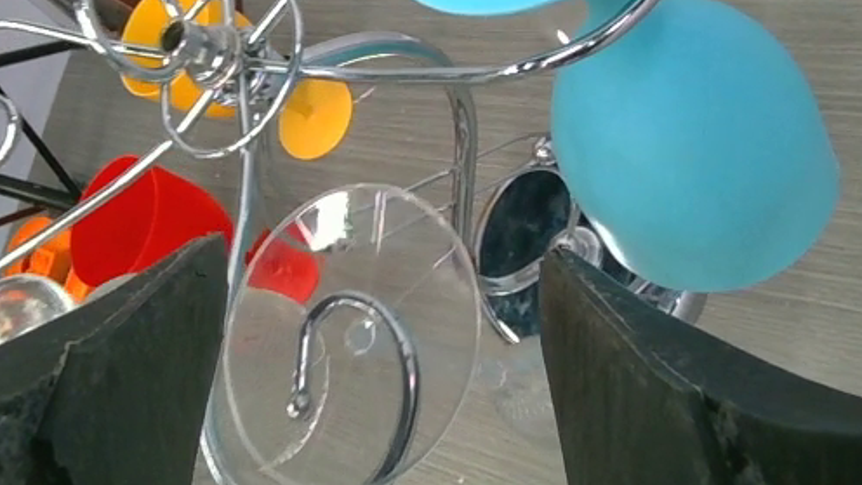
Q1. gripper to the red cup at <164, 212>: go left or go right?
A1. left

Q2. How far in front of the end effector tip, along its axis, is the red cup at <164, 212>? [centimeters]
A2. 18.9

